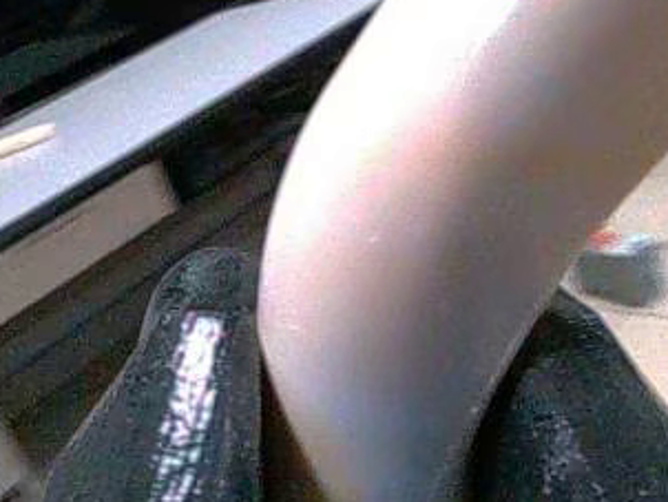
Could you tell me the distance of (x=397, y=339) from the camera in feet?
0.214

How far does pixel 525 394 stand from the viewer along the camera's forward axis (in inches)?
2.64

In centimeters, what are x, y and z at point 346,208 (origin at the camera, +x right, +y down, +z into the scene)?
(0.1, -0.3, 6.4)

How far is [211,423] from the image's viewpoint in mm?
61

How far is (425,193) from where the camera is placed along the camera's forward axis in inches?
2.43

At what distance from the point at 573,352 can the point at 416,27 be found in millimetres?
28

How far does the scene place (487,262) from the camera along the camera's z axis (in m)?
0.063

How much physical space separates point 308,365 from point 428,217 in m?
0.015

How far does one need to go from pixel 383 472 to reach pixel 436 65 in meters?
0.031

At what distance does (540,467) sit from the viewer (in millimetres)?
62

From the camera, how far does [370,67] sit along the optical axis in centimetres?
6.5

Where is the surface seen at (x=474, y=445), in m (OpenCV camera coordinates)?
(0.011, 0.015, 0.071)

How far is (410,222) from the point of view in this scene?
62 mm

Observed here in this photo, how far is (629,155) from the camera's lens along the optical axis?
6.3cm

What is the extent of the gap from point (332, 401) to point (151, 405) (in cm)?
1.4

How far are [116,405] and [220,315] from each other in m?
0.011

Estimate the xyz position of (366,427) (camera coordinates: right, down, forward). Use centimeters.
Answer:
(0.2, 1.3, 6.8)
